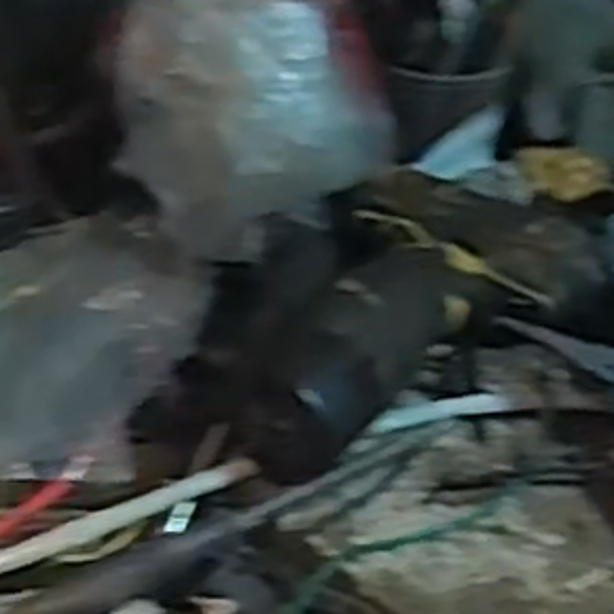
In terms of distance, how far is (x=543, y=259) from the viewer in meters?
0.560

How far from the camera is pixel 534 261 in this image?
0.559m

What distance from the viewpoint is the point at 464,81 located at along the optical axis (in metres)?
0.655

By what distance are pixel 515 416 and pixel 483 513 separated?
5.8 centimetres

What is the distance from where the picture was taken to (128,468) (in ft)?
1.583

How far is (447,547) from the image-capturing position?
18.19 inches

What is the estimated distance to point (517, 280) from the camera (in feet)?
1.810

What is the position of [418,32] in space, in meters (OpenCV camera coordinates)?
(0.057, -0.141, 0.632)

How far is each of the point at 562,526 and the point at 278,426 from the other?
115 mm

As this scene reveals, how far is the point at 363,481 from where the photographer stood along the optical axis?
48.5 centimetres

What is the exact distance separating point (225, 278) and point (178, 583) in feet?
0.564

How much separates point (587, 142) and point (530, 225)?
0.380 ft

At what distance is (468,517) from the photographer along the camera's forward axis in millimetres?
477

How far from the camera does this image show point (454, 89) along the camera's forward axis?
0.655m

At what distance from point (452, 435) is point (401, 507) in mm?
50

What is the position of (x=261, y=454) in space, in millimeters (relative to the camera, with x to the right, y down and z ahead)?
(-18, 57, 481)

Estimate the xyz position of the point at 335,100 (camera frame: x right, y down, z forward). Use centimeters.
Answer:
(1.2, -8.6, 51.3)

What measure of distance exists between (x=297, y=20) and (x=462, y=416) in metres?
0.178
